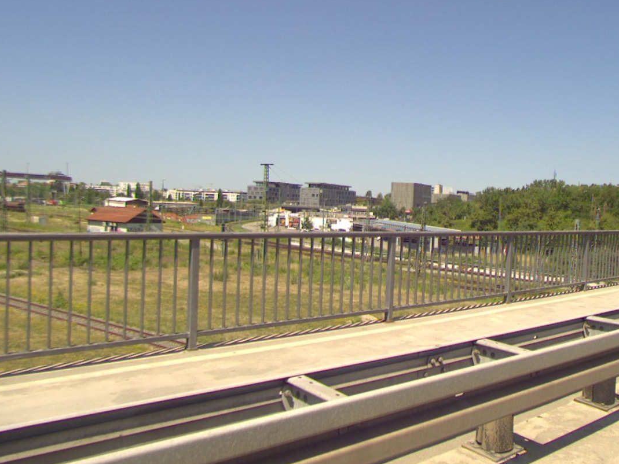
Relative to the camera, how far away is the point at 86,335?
1585 inches

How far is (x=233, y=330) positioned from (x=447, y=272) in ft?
121

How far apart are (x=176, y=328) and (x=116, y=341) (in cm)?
486

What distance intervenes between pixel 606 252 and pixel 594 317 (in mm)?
3346

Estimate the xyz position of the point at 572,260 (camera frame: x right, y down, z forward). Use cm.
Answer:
(426, 44, 894)

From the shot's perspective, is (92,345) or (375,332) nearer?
(92,345)

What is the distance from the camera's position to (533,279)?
8205mm

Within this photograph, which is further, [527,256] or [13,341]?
[13,341]

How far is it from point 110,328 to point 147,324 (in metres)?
2.63

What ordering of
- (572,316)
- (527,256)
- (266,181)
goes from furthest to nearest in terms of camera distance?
(266,181) > (527,256) > (572,316)

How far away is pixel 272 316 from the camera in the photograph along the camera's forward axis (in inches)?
1892

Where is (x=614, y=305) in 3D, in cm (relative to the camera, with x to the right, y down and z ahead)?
(438, 101, 789)

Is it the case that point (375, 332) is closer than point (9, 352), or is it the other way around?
point (9, 352)

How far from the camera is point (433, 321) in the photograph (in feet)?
155

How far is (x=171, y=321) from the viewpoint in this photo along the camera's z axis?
45.1m

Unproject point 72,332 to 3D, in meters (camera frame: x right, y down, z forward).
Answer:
(-15.98, 6.59, 41.09)

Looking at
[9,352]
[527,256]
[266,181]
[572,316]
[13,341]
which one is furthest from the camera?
[266,181]

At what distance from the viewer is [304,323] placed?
45486 mm

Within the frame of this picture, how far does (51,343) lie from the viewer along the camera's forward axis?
37.6 m

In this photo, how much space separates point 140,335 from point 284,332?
1006 centimetres

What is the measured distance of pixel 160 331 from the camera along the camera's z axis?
42817 mm

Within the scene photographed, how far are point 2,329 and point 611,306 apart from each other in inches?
1657

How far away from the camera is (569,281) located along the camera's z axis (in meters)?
8.87
